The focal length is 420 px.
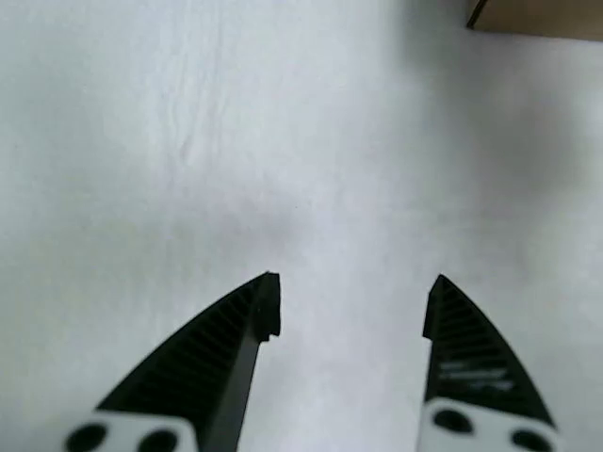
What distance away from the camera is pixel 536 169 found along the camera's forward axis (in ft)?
0.637

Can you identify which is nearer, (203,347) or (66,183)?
(203,347)

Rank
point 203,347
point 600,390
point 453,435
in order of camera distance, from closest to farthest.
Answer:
1. point 453,435
2. point 203,347
3. point 600,390

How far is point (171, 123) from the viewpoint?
0.207 meters

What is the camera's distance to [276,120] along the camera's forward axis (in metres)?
0.204

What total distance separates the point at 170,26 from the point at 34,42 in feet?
0.232

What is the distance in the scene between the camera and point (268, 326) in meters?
0.123

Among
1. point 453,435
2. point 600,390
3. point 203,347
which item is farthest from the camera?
point 600,390

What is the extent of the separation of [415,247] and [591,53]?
0.125 m

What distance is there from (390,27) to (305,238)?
0.111m

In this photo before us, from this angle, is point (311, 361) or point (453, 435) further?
point (311, 361)

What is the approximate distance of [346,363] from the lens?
0.188 m

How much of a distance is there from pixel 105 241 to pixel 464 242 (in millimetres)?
165

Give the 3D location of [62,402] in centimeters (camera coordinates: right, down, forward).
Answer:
(-10.8, 8.0, 19.2)

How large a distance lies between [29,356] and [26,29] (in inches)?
6.43

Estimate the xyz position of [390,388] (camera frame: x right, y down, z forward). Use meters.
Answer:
(0.038, 0.071, 0.185)

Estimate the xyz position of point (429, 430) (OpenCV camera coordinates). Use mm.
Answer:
(22, 35, 72)

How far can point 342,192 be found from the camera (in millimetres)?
198

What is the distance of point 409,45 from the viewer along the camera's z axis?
0.206 m

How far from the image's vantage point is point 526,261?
7.43 inches

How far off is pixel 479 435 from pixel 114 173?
189 millimetres

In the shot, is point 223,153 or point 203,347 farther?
point 223,153

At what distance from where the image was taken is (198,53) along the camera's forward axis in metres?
0.211
